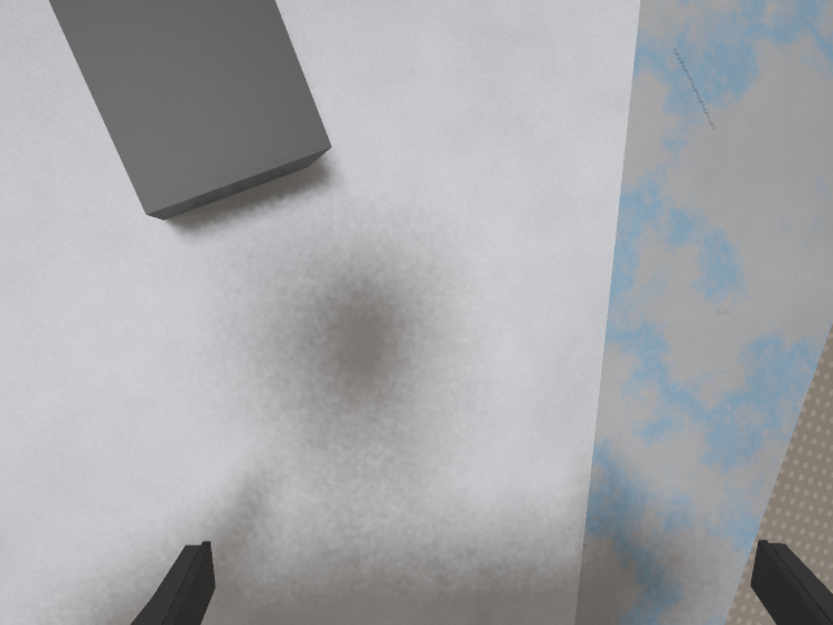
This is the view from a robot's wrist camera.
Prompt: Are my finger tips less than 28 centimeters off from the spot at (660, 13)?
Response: Yes

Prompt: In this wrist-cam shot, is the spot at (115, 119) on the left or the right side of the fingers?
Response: Left

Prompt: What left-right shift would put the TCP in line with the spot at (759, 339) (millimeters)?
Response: Right 99 millimeters

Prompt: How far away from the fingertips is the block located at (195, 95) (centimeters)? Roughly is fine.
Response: 10 centimeters

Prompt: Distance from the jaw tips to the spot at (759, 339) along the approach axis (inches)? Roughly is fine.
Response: 5 inches

